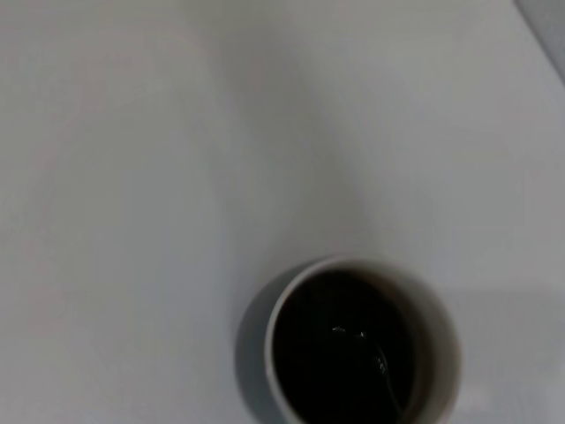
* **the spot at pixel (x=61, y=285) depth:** 27.3 cm
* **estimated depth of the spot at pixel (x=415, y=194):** 32.6 cm
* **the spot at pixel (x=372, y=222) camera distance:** 31.5 cm
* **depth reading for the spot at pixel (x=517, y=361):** 30.9 cm
